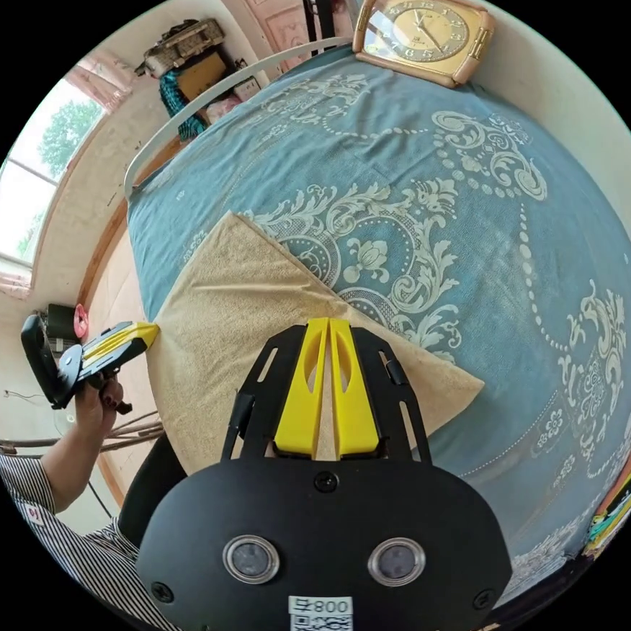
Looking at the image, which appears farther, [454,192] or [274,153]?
[274,153]

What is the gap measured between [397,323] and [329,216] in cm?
17.8

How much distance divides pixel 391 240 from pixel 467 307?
0.131m

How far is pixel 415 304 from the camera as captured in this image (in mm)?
227

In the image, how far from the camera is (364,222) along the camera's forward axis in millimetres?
261

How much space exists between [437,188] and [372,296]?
8.05 inches

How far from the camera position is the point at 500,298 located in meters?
0.194

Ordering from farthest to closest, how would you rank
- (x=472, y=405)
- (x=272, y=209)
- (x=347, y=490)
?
1. (x=272, y=209)
2. (x=472, y=405)
3. (x=347, y=490)

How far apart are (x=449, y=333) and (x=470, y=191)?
231mm

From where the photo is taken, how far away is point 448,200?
0.231 metres

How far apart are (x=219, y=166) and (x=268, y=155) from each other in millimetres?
134

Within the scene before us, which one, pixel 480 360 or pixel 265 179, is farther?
pixel 265 179

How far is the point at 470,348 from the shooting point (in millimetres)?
199

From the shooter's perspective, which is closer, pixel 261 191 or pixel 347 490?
pixel 347 490

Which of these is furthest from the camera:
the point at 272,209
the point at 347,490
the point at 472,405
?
the point at 272,209

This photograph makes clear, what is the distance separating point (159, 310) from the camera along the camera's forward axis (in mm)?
331

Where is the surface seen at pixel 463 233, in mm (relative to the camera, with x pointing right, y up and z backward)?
(201, 117, -220)

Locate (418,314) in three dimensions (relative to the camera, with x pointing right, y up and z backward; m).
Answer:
(0.124, 0.002, -0.224)

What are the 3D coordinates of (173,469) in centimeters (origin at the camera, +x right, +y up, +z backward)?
(-27.2, -28.0, -25.5)

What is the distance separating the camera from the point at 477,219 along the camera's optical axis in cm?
21.6

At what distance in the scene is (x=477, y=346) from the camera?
196mm

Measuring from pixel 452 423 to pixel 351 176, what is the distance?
38.1 cm

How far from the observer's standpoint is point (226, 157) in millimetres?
374
